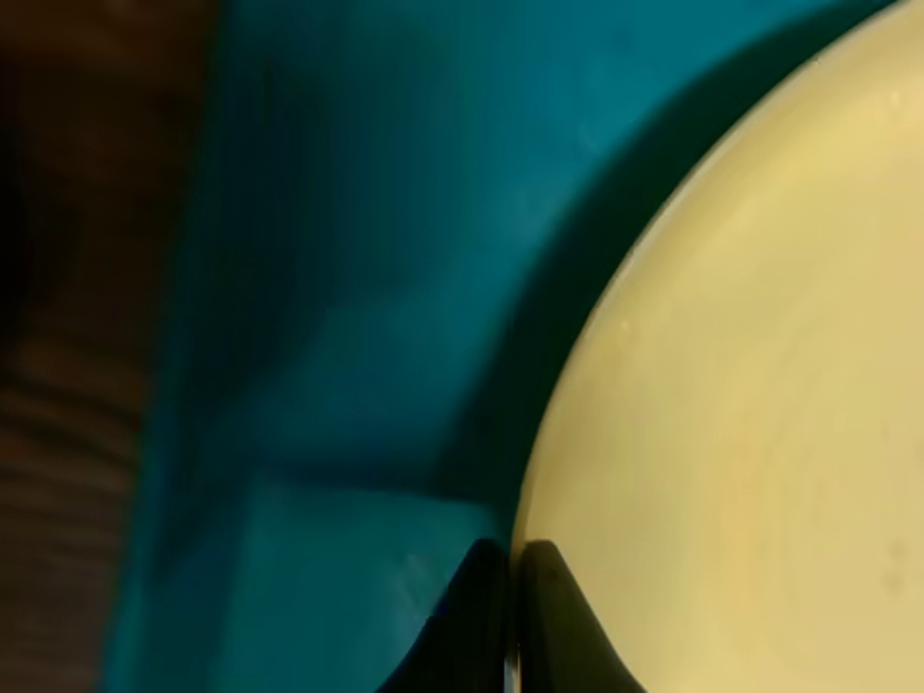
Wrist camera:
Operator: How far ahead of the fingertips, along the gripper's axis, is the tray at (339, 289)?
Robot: 19 mm
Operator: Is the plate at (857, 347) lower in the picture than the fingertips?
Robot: No
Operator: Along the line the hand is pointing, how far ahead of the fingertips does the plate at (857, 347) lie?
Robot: 26 mm
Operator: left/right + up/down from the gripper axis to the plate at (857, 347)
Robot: 60 mm to the right / 25 mm up
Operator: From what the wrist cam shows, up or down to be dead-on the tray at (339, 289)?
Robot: Up
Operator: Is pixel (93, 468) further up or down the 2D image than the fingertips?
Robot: Up
